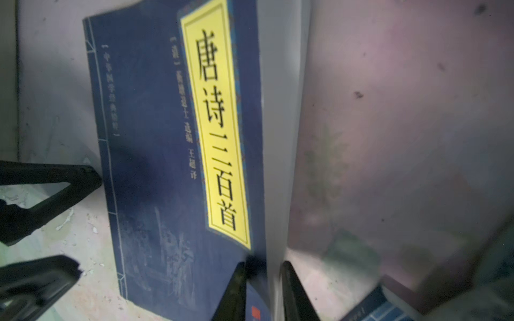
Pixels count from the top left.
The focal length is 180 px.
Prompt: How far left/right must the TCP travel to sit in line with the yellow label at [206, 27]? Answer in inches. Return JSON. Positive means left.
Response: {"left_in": 0.9}

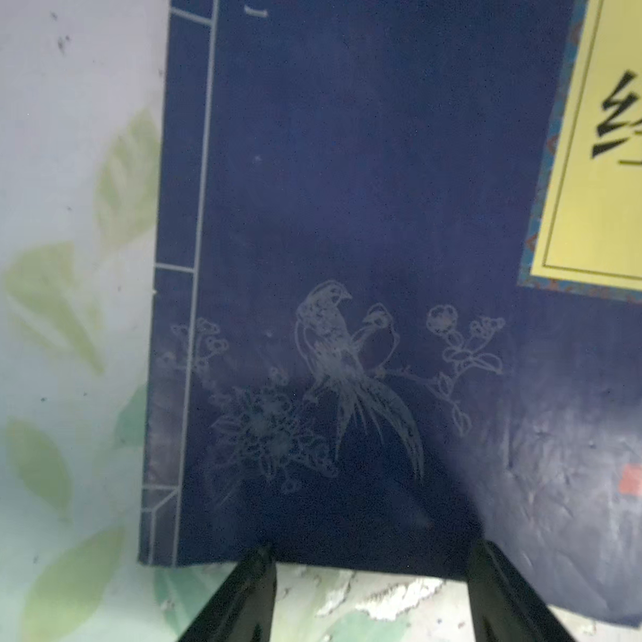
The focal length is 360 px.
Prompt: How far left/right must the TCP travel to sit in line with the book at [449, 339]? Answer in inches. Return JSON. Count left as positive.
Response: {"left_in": -0.8}

